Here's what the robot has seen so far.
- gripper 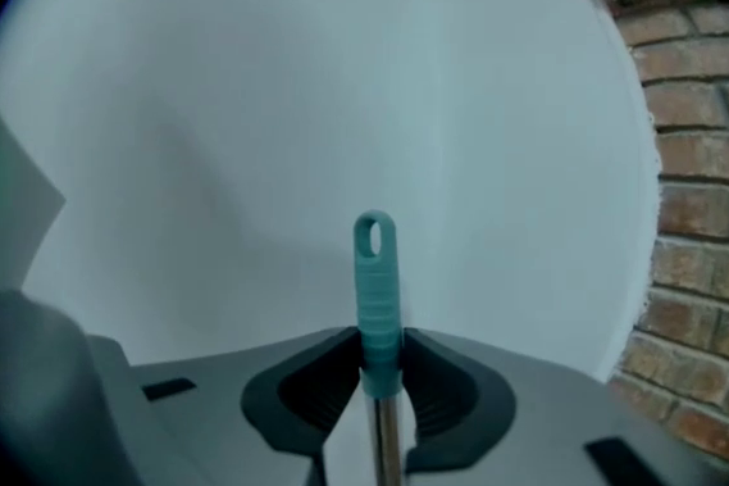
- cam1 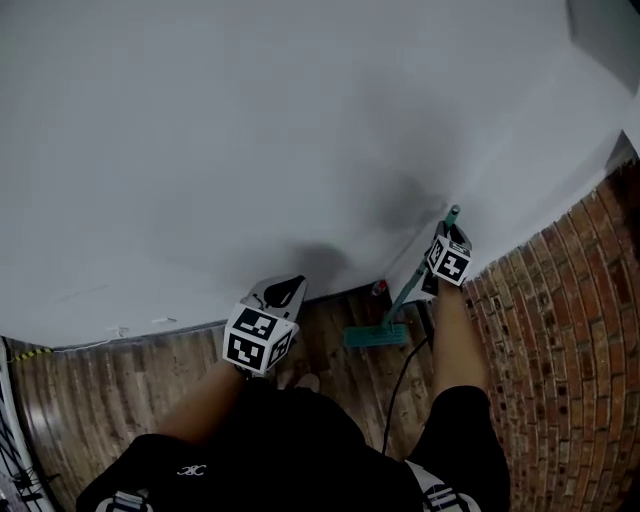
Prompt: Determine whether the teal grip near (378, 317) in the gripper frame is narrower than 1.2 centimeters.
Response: No.

